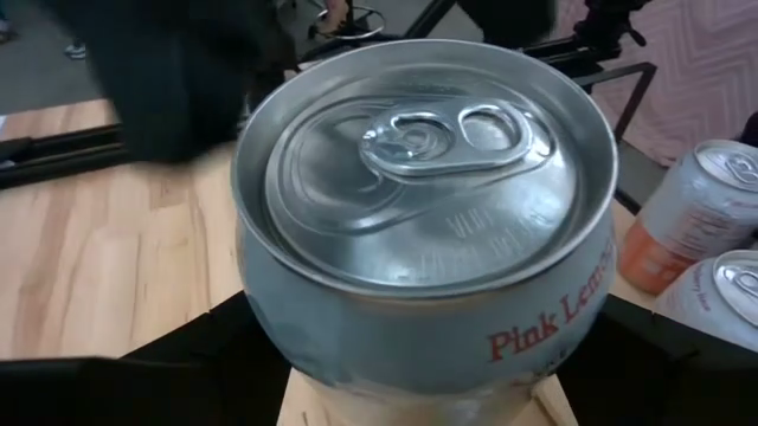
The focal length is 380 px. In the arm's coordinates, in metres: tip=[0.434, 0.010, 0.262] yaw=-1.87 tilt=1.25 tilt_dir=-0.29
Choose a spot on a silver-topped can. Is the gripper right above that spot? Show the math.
Silver-topped can: pixel (708, 299)
Where the gripper would land: (418, 284)
Offset right in the picture ≈ 0.162 m
Offset up in the picture ≈ 0.058 m (measured in the arm's xy plane; from this camera angle, the point appears below the landing spot)
Picture right, in the arm's axes = (cos(yaw), sin(yaw)) = (cos(-1.87), sin(-1.87)) = (-0.295, -0.956)
Picture up, in the arm's axes = (-sin(yaw), cos(yaw)) = (0.956, -0.295)
Move = offset right · picture right + offset up · picture up = 0.162 · (-0.295, -0.956) + 0.058 · (0.956, -0.295) = (0.008, -0.172) m
Target = tip + move = (0.434, 0.010) + (0.008, -0.172) = (0.442, -0.162) m
Length of the move = √(0.008² + (-0.172)²) = 0.172 m
Lined up (within 0.02 m)? 0.172 ≥ 0.02, so no
